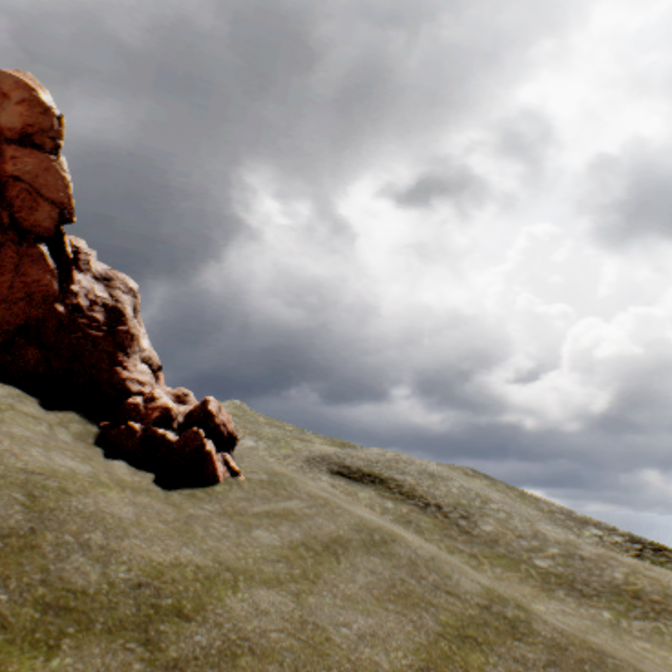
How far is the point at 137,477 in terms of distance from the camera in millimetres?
13139

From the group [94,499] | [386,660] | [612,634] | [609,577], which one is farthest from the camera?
[609,577]

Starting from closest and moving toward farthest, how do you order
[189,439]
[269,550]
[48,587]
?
[48,587] < [269,550] < [189,439]

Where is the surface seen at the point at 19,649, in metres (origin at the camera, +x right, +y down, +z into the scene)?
(-3.44, 3.35, 7.30)

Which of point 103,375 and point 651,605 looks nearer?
point 103,375

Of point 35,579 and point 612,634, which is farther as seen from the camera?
point 612,634

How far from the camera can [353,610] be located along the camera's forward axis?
10627 millimetres

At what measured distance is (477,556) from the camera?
1143 inches

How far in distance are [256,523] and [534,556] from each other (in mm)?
21384

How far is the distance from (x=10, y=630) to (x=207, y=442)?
723 centimetres

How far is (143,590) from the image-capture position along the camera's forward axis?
8.92m

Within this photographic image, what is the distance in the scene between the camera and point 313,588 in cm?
1095

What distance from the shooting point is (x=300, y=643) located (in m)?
9.17

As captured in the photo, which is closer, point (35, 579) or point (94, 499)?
point (35, 579)

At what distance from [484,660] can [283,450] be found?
110 ft

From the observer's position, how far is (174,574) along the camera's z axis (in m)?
9.56

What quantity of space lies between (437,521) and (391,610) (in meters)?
22.3

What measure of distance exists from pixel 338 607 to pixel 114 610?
12.5 feet

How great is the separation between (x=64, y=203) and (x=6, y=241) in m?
1.90

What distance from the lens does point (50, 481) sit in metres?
10.8

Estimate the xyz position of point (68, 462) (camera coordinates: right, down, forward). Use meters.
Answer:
(-5.08, 2.31, 12.12)

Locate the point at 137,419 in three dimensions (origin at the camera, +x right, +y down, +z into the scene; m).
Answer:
(-4.74, 1.88, 15.04)

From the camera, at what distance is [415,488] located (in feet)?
121
